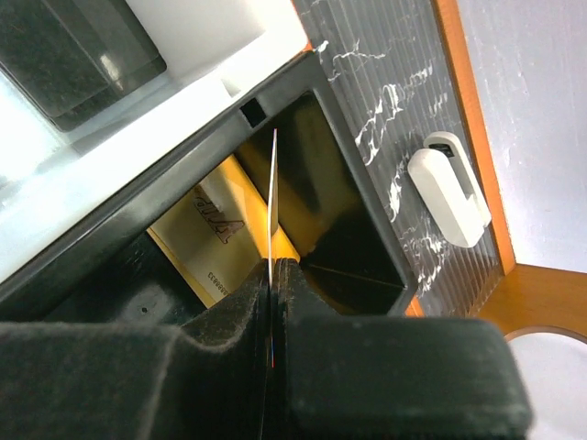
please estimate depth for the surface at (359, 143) 10.2 inches
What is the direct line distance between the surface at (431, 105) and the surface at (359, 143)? 3.9 inches
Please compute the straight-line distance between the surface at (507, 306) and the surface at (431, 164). 8.1 inches
